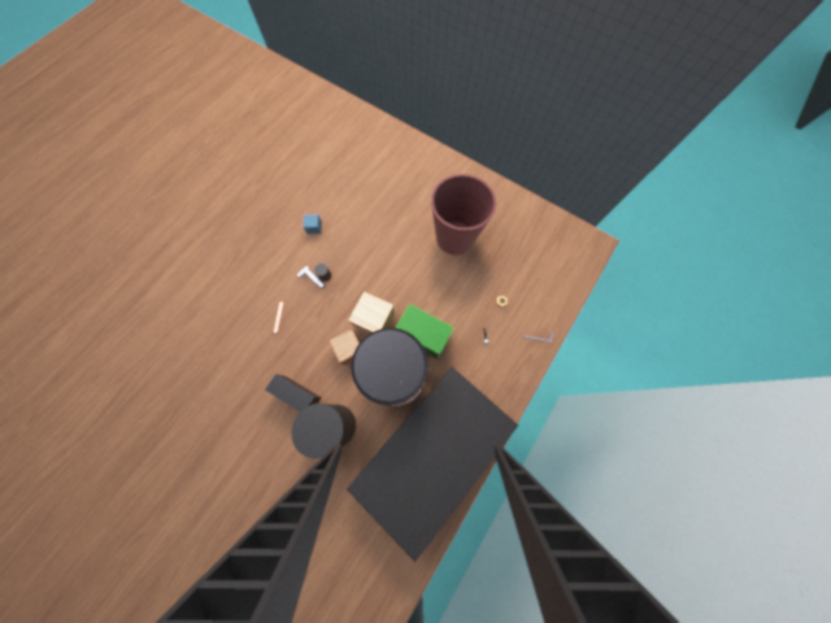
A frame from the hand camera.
The side of the gripper that the cylinder @ (322, 428) is on is the left.
The gap from the gripper tips to the cube @ (344, 345) is around 24.5 cm.
To center on the box @ (431, 462), the arm must translate right.
